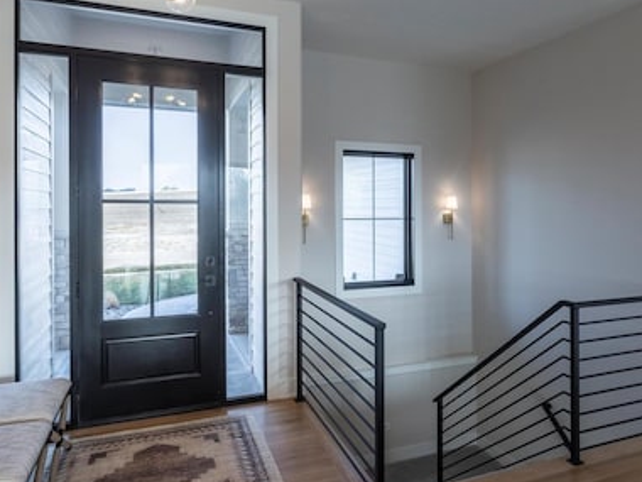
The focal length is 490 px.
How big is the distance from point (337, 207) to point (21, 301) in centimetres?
293

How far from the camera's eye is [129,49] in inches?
143

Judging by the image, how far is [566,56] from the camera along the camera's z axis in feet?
14.4

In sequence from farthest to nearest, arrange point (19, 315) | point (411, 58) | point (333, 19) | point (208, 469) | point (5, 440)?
point (411, 58) → point (333, 19) → point (19, 315) → point (208, 469) → point (5, 440)

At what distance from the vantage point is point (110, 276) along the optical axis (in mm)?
3671

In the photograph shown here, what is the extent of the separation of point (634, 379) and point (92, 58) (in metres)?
4.73

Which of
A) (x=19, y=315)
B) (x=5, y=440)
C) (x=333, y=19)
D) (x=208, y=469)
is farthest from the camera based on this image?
(x=333, y=19)

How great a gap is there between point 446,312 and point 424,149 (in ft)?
6.48

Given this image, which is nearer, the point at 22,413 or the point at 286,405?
the point at 22,413

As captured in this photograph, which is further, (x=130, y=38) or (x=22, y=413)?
(x=130, y=38)

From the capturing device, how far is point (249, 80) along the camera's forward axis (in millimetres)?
3922

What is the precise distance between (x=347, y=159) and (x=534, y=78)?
2.19 meters

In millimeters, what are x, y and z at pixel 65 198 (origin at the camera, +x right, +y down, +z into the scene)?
(-1727, -304, 3580)

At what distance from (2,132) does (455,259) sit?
4558 millimetres

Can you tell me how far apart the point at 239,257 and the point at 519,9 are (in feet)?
10.1

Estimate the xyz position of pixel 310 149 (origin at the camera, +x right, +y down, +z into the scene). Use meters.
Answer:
(-0.10, -0.99, 5.25)

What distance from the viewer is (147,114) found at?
12.1 feet

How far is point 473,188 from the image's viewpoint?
231 inches

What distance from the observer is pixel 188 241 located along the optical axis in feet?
12.4

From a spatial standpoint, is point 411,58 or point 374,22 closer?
point 374,22

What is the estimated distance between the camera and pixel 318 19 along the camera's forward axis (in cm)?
423

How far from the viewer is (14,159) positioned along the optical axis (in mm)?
3417

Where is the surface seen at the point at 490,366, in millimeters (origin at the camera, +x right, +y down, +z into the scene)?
(1998, 1448, 5640)
